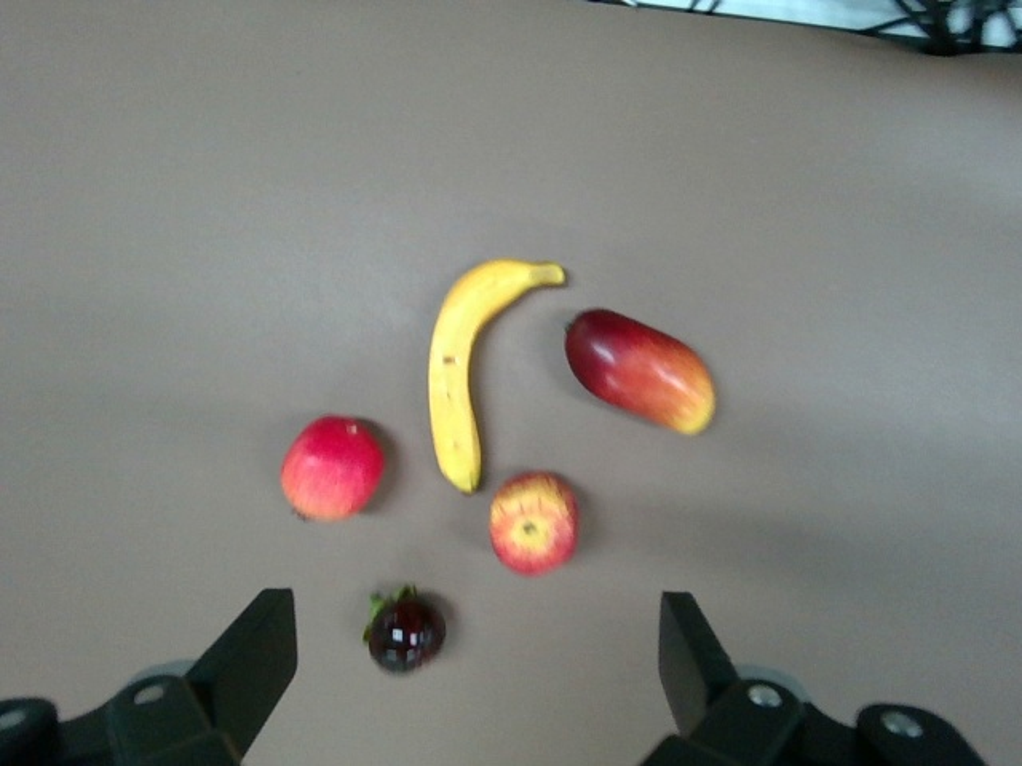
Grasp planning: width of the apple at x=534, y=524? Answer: Somewhere near 0.063 meters.
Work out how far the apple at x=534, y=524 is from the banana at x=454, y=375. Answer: The distance is about 0.126 meters.
